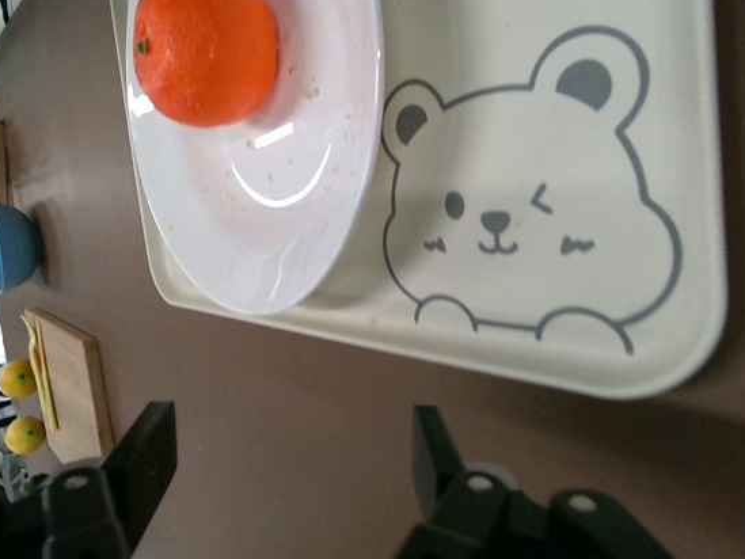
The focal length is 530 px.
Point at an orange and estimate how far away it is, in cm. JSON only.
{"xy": [204, 44], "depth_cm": 20.9}
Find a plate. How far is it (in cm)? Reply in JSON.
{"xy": [303, 193], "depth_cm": 26.2}
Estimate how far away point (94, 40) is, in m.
0.471
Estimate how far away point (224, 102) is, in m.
0.227
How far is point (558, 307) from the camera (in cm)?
17.7
